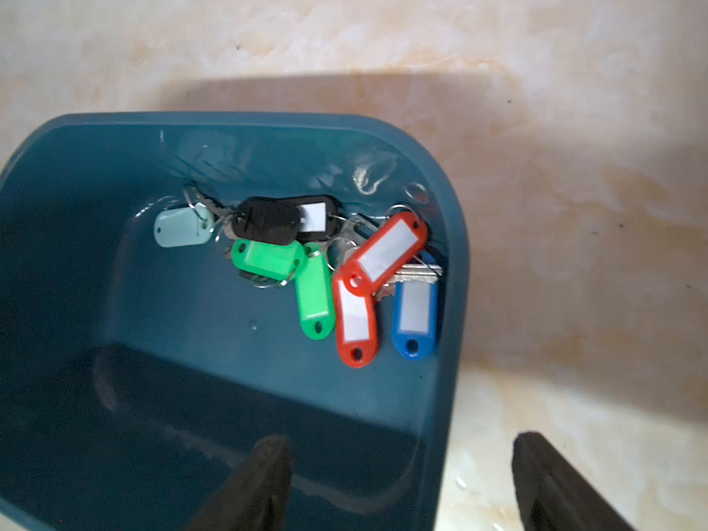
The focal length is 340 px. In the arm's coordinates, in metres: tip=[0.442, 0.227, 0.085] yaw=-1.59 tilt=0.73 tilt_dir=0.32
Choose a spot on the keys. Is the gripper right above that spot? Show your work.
Keys: pixel (319, 266)
Where the gripper would land: (440, 417)
Offset right in the image ≈ -0.062 m
Offset up in the image ≈ 0.069 m
Image right, in the arm's axes = (cos(yaw), sin(yaw)) = (cos(-1.59), sin(-1.59)) = (-0.019, -1.000)
Image up, in the arm's axes = (-sin(yaw), cos(yaw)) = (1.000, -0.019)
Move = offset right × image right + offset up × image up = -0.062 × (-0.019, -1.000) + 0.069 × (1.000, -0.019) = (0.070, 0.061) m
Target = tip + move = (0.442, 0.227) + (0.070, 0.061) = (0.512, 0.288) m
Distance to move = √(0.070² + 0.061²) = 0.093 m
Lined up (within 0.02 m)? 0.093 ≥ 0.02, so no
